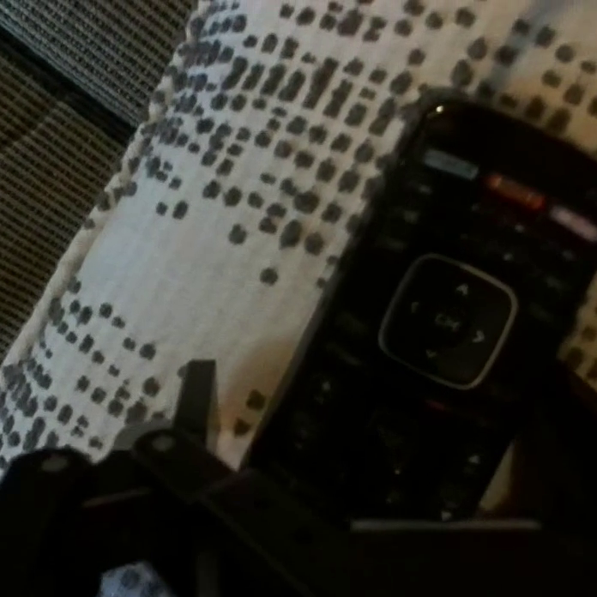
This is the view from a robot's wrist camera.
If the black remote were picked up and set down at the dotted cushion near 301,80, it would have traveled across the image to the left.
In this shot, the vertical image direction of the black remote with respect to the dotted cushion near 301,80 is down.
